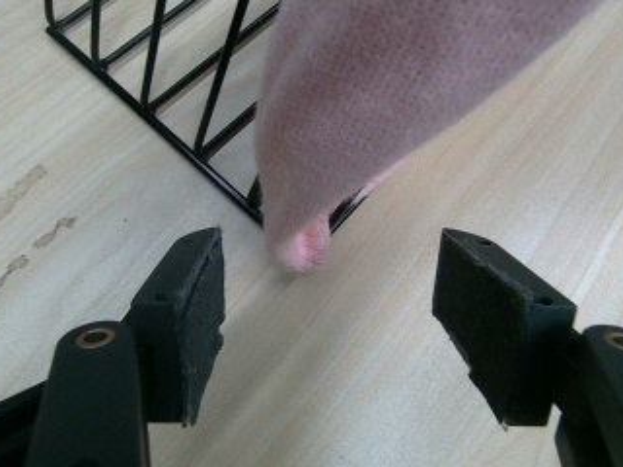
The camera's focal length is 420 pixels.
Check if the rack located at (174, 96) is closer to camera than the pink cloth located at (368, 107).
No
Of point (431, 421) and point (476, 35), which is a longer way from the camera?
Point (431, 421)
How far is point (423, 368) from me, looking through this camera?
6.6 inches
